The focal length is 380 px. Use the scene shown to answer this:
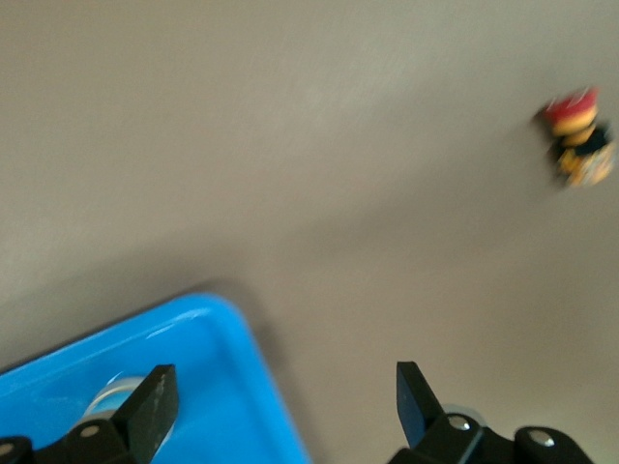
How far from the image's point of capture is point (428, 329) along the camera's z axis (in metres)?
0.345

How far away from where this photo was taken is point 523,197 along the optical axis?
1.143 feet

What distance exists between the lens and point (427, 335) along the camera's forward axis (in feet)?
1.134

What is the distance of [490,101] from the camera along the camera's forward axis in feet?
1.078

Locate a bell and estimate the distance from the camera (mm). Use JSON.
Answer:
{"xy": [108, 398], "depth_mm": 278}

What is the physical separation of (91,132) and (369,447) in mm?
355

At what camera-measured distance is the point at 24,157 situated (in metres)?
0.259

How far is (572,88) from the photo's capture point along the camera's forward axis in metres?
0.345

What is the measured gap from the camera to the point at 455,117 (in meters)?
0.323

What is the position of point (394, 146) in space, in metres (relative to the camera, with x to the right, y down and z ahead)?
(0.069, -0.073, 0.315)

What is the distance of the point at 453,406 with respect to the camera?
1.179ft

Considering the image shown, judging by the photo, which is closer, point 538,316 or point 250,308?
point 250,308

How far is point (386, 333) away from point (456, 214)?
125 mm

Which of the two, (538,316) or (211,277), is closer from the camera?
(211,277)

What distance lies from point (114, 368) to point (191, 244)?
113 mm

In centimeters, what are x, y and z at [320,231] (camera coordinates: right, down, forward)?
(0.7, -0.2, 31.1)

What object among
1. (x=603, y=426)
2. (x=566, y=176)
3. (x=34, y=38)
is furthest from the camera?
(x=603, y=426)

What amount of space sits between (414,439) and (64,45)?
31.4cm
